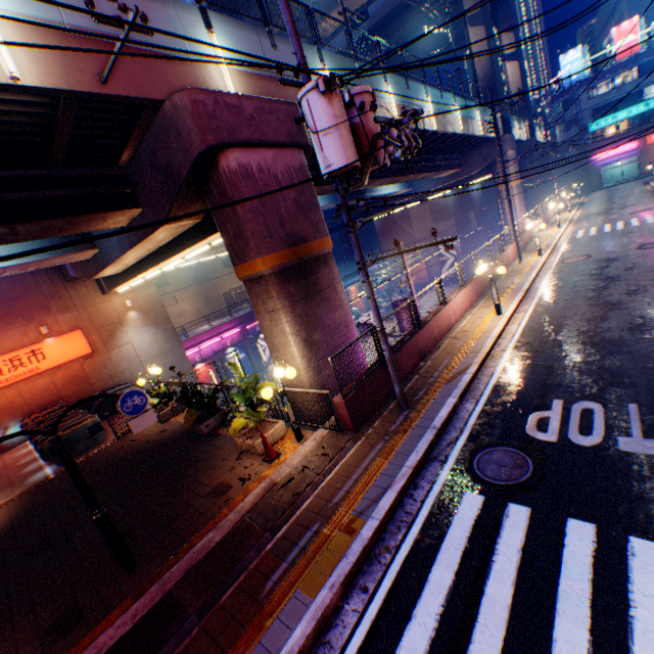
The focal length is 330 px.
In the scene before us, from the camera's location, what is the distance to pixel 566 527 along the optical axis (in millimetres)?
4918

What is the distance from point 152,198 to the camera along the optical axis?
9984 millimetres

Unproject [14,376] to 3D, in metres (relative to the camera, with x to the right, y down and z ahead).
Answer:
(-16.65, 2.64, 17.44)

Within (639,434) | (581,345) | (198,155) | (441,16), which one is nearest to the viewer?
(639,434)

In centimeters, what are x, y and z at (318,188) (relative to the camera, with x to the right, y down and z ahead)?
(-46, -739, 1745)

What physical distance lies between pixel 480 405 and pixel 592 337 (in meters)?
4.59

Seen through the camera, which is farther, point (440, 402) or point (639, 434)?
point (440, 402)

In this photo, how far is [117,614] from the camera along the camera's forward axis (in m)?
5.52

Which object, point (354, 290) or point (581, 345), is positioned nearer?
point (581, 345)

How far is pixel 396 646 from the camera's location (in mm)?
4203

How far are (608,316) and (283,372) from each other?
10810mm

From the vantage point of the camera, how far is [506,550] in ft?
16.0

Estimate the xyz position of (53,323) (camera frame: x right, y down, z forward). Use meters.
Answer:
(-15.83, -0.21, 18.94)

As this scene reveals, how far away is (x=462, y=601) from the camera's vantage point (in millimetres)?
4445

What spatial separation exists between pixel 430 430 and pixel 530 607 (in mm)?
3804

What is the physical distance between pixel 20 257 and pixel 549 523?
7.24m

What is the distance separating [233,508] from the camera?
23.4ft

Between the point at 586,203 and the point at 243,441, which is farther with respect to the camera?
the point at 586,203

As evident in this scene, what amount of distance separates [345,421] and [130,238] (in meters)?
10.2

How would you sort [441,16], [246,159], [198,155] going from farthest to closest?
[441,16] > [246,159] > [198,155]

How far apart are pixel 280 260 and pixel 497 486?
24.1ft

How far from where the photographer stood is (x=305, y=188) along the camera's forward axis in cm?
1023

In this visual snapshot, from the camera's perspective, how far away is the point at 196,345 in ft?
96.5
